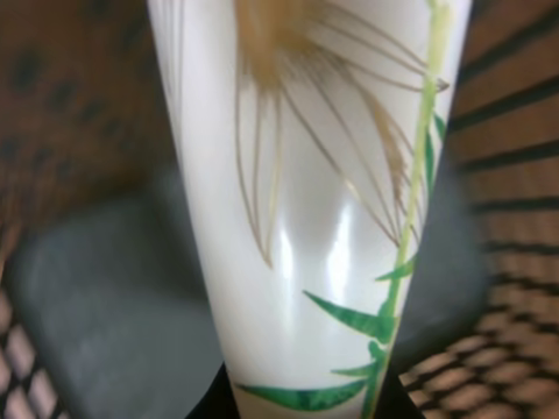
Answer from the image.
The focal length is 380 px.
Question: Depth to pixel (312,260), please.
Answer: The image puts pixel (312,260) at a depth of 77 mm.

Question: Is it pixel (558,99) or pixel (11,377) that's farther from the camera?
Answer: Between pixel (558,99) and pixel (11,377), the one lying at greater depth is pixel (11,377).

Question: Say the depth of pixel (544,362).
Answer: The camera sees pixel (544,362) at a depth of 242 mm.

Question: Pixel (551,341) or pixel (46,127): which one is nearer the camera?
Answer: Pixel (551,341) and pixel (46,127) differ in depth, and the closer of them is pixel (46,127).

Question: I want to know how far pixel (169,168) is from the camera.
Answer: The depth of pixel (169,168) is 304 mm.

